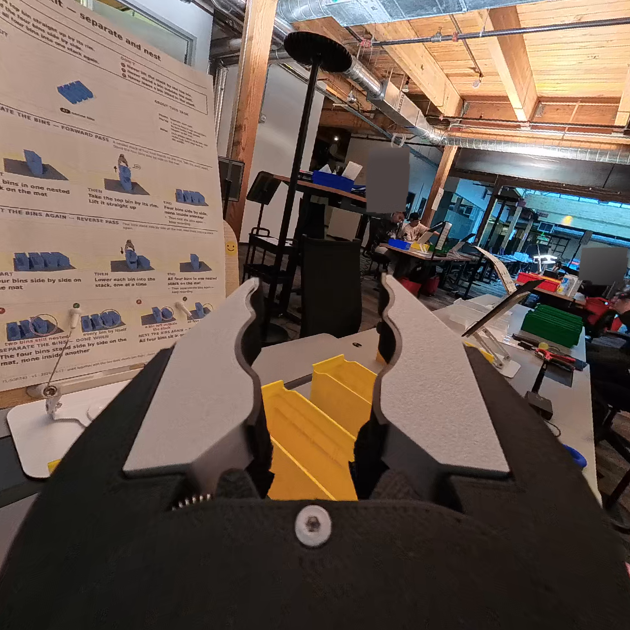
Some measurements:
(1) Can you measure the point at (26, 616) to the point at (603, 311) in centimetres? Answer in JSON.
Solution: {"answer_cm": 484.2}
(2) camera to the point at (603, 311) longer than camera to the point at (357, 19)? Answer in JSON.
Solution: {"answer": true}
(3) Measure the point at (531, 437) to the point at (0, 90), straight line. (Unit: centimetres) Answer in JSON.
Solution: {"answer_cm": 50.3}
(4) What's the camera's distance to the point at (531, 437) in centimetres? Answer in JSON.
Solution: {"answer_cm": 6.7}
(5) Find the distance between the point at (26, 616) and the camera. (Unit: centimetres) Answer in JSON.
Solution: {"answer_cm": 4.7}
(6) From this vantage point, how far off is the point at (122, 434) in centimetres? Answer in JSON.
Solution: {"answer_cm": 7.0}
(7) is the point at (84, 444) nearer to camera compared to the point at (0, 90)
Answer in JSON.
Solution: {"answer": true}
